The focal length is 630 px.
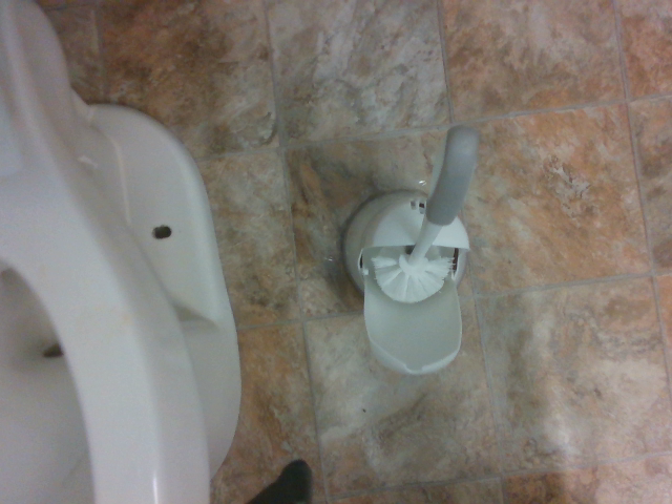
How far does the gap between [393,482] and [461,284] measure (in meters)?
0.236

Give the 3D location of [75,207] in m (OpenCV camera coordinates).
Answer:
(-0.150, -0.022, 0.366)

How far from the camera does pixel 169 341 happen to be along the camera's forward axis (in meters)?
0.386

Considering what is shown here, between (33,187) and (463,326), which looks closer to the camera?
(33,187)

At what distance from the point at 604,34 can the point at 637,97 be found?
0.269ft

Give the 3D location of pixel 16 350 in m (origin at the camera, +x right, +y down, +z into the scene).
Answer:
(-0.301, 0.097, 0.602)

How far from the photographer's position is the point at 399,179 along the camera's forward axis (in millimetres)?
736

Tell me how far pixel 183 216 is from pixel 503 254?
14.36 inches

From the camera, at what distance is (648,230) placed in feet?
2.371

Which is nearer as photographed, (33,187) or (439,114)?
(33,187)

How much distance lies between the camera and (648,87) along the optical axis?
732 millimetres

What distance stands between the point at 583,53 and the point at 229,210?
44.4cm

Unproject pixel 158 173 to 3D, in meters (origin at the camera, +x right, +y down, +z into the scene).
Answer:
(-0.203, -0.082, 0.723)

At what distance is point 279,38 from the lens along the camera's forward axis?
0.747 metres

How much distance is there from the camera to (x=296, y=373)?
2.385 feet

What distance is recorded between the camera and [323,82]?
0.744m

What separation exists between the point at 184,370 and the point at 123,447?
5.8cm

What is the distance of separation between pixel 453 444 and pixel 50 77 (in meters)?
0.554

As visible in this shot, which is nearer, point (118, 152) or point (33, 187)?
point (33, 187)

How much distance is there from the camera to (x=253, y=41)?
29.42 inches

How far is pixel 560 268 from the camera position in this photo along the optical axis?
0.722 m
